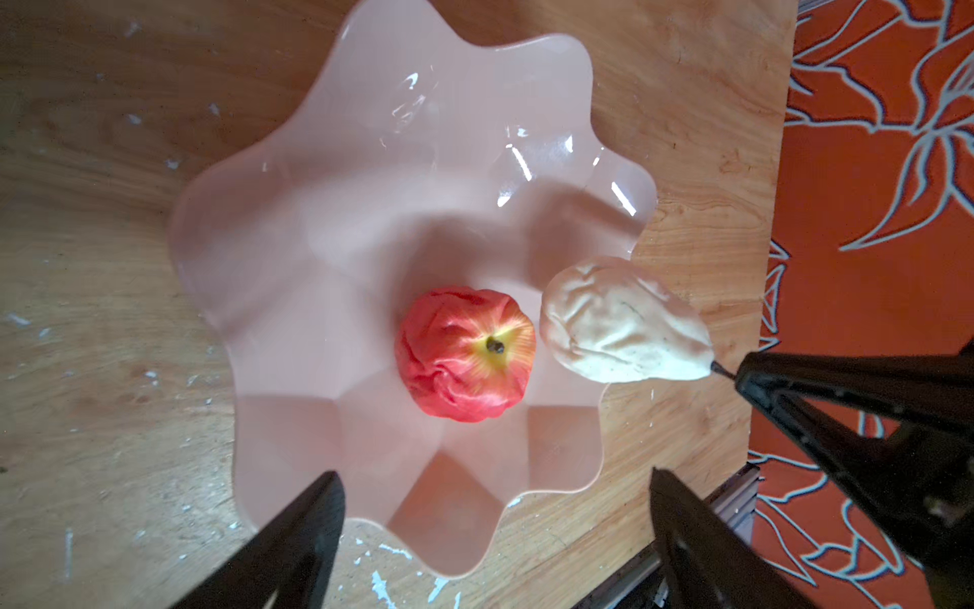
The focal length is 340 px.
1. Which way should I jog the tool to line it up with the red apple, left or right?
Left
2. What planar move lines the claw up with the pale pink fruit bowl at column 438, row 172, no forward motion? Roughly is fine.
Left: 3 centimeters / up: 6 centimeters
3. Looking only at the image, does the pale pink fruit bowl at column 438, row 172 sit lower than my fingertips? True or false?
False
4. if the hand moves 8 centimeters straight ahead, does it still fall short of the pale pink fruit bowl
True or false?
True
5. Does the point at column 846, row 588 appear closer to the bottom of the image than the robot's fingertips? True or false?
True
